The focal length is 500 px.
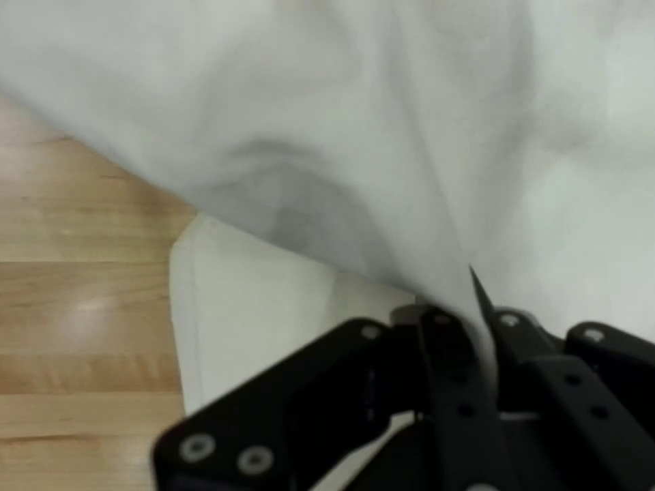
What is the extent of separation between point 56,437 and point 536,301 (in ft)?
0.87

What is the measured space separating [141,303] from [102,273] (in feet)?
0.07

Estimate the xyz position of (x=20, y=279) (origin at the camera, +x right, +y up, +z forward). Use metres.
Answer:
(-0.141, -0.016, 0.240)

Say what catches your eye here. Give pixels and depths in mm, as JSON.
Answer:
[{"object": "bag", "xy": [624, 225], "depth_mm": 199}]

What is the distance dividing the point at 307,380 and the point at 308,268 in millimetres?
120

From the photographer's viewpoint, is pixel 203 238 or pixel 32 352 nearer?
pixel 203 238

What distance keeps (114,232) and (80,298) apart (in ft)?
0.14

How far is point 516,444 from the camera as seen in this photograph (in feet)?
0.28

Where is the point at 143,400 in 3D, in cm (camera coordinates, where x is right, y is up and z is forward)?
(-9.7, -8.2, 27.2)

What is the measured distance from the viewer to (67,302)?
245 millimetres

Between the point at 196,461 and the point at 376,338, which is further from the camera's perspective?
the point at 376,338

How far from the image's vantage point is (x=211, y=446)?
0.277ft

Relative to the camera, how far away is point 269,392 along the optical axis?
97mm

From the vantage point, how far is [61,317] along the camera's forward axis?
249mm

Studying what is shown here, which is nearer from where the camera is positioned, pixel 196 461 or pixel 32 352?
pixel 196 461

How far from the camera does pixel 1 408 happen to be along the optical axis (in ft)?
0.92

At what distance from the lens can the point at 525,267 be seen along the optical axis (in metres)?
0.20

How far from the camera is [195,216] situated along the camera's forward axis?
0.714 ft
